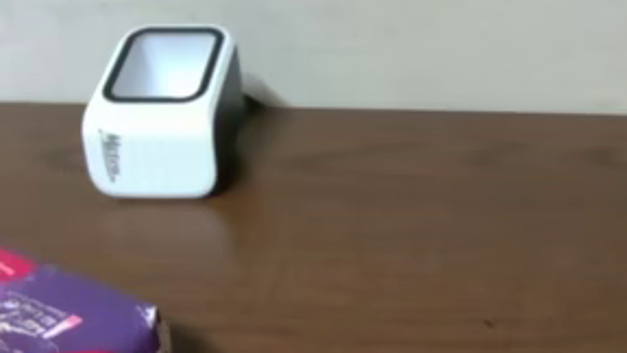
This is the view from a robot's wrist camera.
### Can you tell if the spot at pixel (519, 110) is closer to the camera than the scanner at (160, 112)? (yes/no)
No.

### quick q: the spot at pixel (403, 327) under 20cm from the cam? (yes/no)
No.

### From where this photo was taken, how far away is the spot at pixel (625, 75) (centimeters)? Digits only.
56.4

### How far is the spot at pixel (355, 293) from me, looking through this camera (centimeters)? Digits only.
40.0

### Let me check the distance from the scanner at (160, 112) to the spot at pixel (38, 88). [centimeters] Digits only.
24.8

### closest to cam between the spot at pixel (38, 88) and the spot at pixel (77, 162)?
spot at pixel (77, 162)

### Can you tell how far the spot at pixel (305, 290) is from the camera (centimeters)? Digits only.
40.5

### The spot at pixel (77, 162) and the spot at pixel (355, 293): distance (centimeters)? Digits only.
27.9

